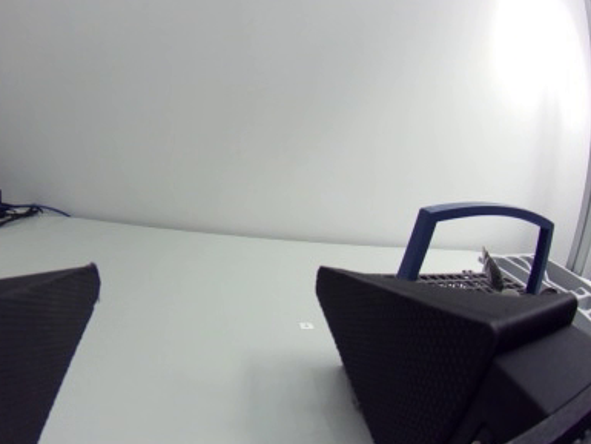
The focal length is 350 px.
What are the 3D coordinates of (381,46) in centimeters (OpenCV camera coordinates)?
(23.3, -41.5, 76.5)

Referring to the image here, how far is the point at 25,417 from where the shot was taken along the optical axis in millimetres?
54

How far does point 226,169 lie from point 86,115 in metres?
0.349

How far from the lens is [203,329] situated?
0.416 meters

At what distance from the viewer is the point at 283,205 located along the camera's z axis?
2.694ft

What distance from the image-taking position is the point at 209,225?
795mm

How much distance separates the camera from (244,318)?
0.462 meters

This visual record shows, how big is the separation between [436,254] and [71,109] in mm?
983

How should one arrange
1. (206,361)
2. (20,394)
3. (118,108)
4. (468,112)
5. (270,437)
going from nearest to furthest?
(20,394) → (270,437) → (206,361) → (118,108) → (468,112)

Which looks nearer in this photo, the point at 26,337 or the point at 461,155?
the point at 26,337

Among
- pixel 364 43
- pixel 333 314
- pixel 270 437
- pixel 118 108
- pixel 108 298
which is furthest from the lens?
pixel 364 43

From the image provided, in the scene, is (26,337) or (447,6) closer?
(26,337)

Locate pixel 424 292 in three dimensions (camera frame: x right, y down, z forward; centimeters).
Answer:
(3.2, 1.7, 7.9)

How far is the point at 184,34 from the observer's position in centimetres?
65.4

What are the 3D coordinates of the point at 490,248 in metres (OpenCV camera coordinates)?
(0.658, 0.099, 1.029)

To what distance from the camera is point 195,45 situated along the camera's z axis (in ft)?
2.189

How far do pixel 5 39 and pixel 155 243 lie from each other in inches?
25.46

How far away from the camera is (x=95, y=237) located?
0.618 m

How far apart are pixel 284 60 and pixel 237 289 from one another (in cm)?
50.7

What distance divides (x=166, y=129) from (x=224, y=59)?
0.676ft

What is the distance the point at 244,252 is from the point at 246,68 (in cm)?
40.0

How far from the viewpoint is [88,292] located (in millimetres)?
91

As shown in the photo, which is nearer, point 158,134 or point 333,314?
point 333,314
